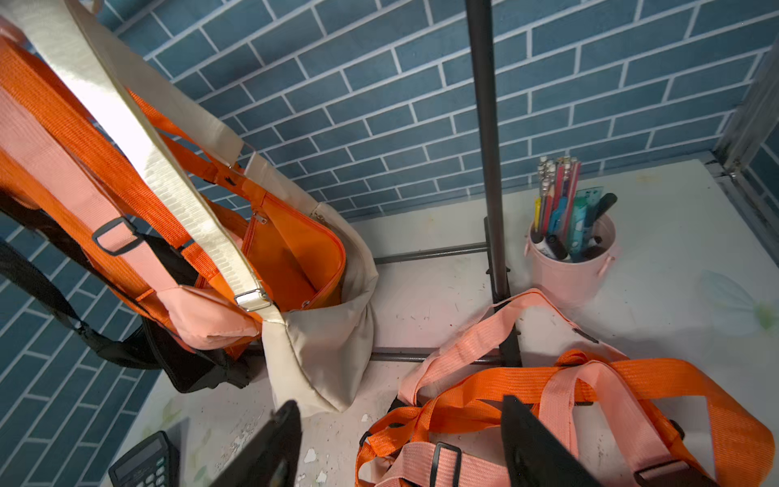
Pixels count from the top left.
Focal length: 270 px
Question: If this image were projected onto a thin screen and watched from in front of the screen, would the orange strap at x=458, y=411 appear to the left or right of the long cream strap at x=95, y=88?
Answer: Right.

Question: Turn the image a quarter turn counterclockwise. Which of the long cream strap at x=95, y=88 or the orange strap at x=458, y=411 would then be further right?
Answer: The orange strap.

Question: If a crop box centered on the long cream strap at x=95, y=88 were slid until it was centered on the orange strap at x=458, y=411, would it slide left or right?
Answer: Right.

